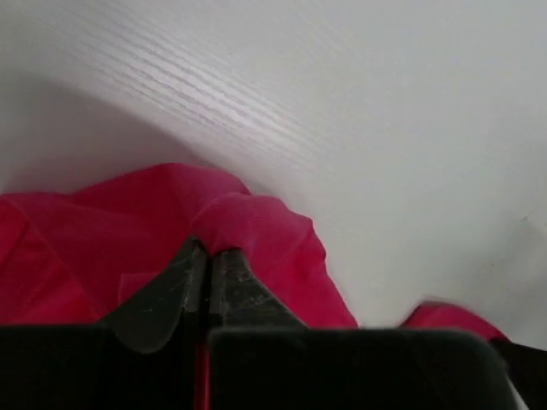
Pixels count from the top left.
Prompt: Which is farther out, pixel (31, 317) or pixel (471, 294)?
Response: Pixel (471, 294)

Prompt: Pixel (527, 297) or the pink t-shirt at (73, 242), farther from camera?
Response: Pixel (527, 297)

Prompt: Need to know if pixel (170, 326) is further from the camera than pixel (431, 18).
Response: Nope

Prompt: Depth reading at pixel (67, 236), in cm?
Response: 19.5 cm

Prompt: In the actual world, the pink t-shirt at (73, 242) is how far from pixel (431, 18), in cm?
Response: 24.0 cm

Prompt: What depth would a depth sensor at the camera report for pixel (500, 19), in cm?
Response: 32.6 cm

